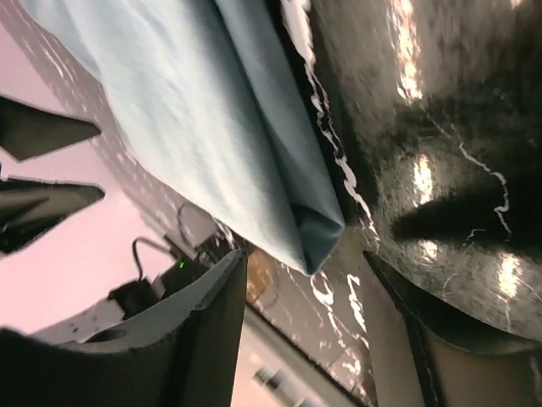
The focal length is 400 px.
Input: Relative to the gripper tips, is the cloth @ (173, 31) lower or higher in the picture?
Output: higher
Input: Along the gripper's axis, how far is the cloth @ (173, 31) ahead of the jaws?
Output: ~46 millimeters
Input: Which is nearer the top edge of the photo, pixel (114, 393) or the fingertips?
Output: the fingertips
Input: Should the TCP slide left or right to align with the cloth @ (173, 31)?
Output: left
